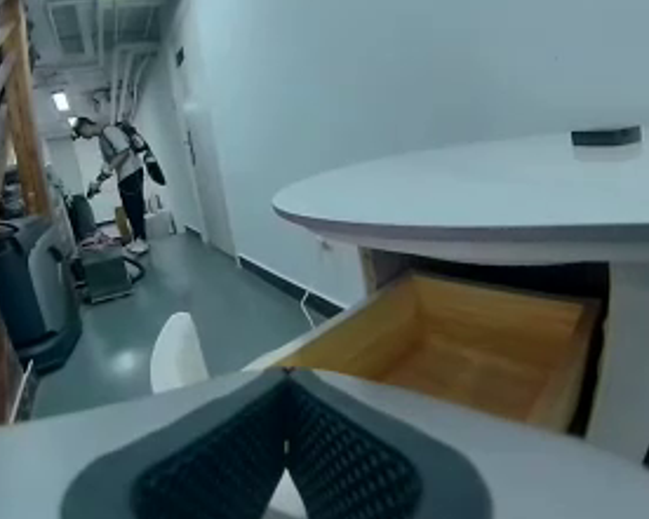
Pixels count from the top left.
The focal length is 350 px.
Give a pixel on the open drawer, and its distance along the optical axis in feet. 471,334, 1.3 ft
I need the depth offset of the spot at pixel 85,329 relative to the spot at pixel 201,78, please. approx. -1.5 ft
